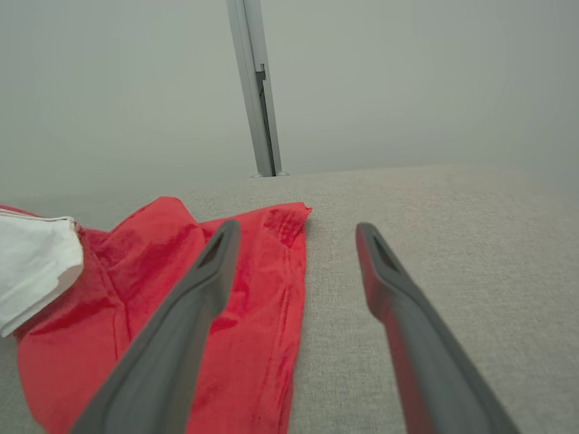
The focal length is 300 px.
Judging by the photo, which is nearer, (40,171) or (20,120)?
(20,120)

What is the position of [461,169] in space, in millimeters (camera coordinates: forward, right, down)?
(411, 246, -68)

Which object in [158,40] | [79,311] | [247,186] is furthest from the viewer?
[158,40]

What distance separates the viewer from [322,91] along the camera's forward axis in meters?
0.648

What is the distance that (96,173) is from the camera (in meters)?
0.813

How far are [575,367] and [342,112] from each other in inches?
23.74

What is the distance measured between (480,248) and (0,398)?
0.389 metres

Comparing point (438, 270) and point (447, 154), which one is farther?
point (447, 154)

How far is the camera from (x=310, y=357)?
19.4 cm

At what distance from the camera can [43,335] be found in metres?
0.203

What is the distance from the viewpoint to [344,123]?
2.228 ft

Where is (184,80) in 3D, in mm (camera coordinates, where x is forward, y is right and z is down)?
(663, -234, -306)

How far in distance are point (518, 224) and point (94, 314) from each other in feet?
1.262

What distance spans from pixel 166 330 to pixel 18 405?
8.62 inches

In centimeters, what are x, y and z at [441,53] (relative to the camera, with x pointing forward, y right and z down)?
(58.1, 31.0, -33.6)

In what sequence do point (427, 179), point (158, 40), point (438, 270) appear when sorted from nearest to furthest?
point (438, 270), point (427, 179), point (158, 40)

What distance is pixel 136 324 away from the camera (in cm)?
22.0

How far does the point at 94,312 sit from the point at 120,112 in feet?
2.127

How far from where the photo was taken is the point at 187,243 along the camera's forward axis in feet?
0.877

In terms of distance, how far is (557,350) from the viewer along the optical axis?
174 mm

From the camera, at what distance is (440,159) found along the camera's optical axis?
2.289ft

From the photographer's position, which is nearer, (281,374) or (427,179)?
(281,374)

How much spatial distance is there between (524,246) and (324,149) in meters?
0.516
